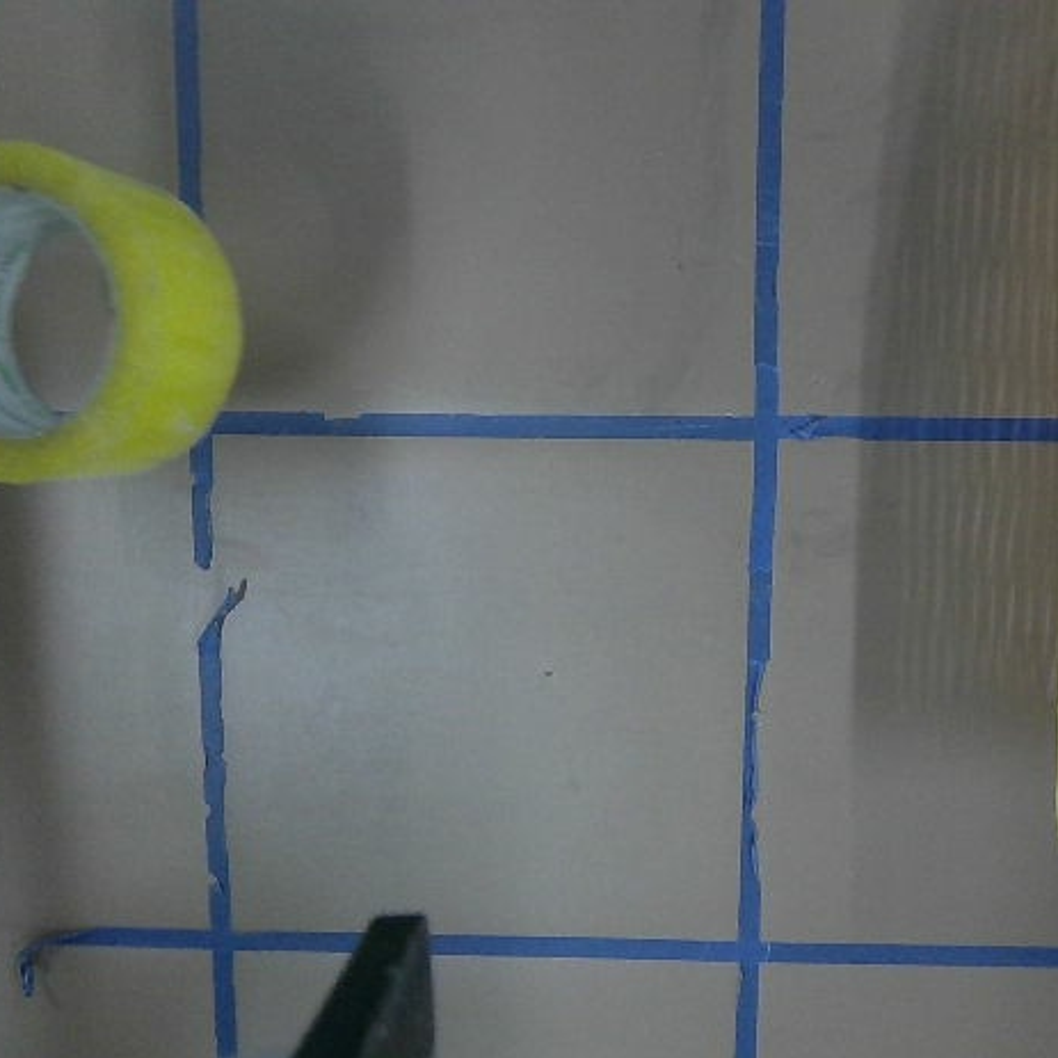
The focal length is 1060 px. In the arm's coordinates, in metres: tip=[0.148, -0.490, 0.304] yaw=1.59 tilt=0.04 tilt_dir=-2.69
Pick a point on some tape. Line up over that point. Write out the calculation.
Tape: pixel (5, 195)
Spot straight below the gripper: (712, 635)
Error right in the picture ≈ -0.235 m
Error up in the picture ≈ 0.171 m
Picture right, in the arm's axes = (cos(yaw), sin(yaw)) = (cos(1.59), sin(1.59)) = (-0.019, 1.000)
Picture up, in the arm's axes = (-sin(yaw), cos(yaw)) = (-1.000, -0.019)
Move = error right × picture right + error up × picture up = -0.235 × (-0.019, 1.000) + 0.171 × (-1.000, -0.019) = (-0.167, -0.238) m
Target = tip + move = (0.148, -0.490) + (-0.167, -0.238) = (-0.019, -0.728) m
Distance to move = √((-0.167)² + (-0.238)²) = 0.291 m
Lined up already (within 0.02 m)? 0.291 ≥ 0.02, so no
